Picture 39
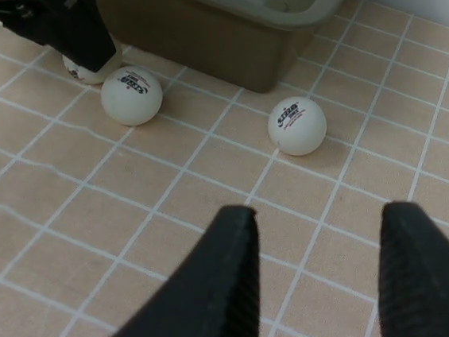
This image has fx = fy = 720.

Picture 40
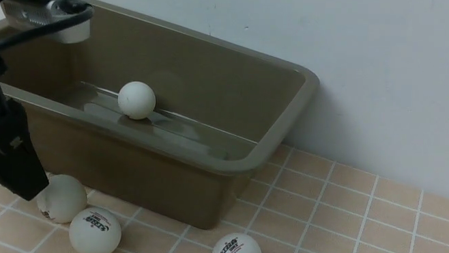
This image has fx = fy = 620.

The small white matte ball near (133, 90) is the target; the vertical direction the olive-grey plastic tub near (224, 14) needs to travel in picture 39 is down.
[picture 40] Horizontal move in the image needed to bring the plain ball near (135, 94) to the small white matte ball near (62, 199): left.
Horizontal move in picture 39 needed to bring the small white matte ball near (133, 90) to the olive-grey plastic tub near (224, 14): right.
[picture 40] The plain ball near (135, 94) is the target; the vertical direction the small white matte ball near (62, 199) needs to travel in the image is up.
